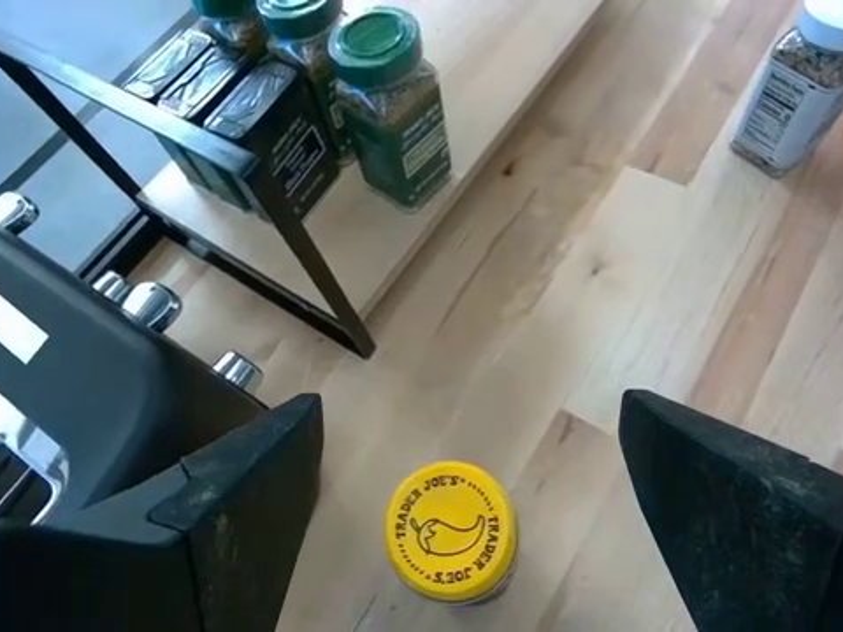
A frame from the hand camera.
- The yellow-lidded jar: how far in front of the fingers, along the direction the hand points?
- roughly 7.4 cm
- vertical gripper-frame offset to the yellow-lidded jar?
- 8.8 cm down
